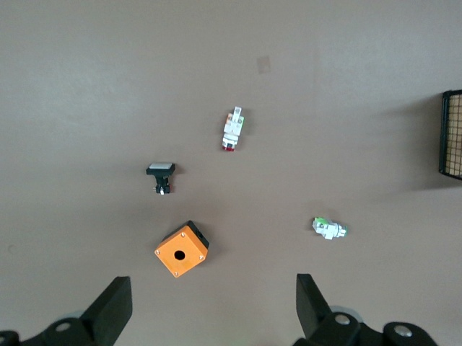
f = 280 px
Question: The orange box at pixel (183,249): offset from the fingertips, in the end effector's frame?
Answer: Left: 0.087 m, down: 0.113 m, forward: 0.371 m

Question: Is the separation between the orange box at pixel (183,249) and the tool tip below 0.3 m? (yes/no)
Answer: No

